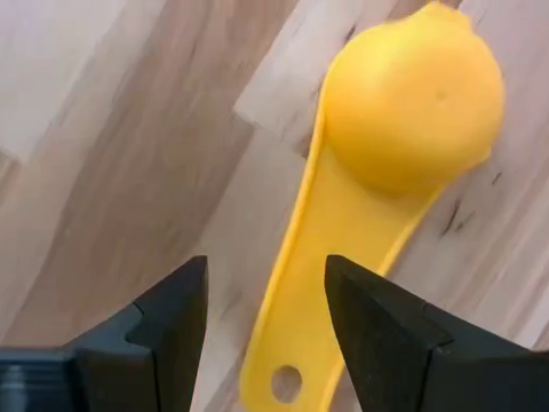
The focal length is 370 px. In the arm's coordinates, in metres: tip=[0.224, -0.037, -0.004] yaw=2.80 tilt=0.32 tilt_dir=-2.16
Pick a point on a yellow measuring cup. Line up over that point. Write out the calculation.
Yellow measuring cup: at (407, 125)
Going straight down, the gripper lands at: (267, 267)
Error right in the image: about 0.034 m
Error up in the image: about 0.042 m
Image right, in the arm's axes = (cos(yaw), sin(yaw)) = (cos(2.80), sin(2.80)) = (-0.942, 0.335)
Image up, in the arm's axes = (-sin(yaw), cos(yaw)) = (-0.335, -0.942)
Move = error right * image right + error up * image up = 0.034 * (-0.942, 0.335) + 0.042 * (-0.335, -0.942) = (-0.046, -0.028) m
Goal = tip + move = (0.224, -0.037) + (-0.046, -0.028) = (0.178, -0.065) m
Length of the move = sqrt((-0.046)^2 + (-0.028)^2) = 0.054 m
Lined up already (within 0.02 m)? 0.054 >= 0.02, so no
